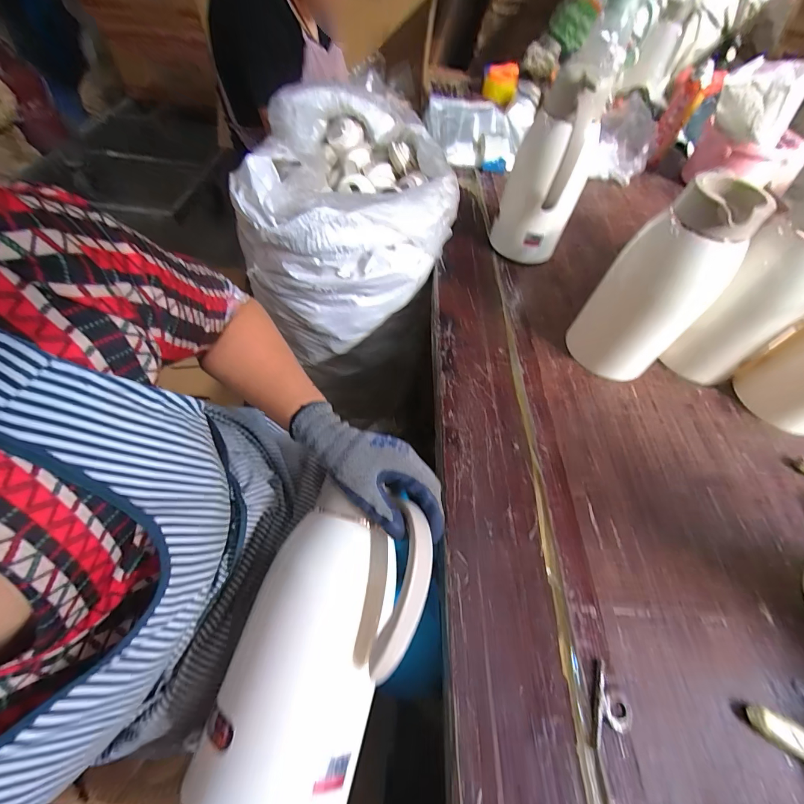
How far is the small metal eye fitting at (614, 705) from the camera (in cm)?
35.9
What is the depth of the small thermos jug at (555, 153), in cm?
61.4
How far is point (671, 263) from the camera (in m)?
0.45
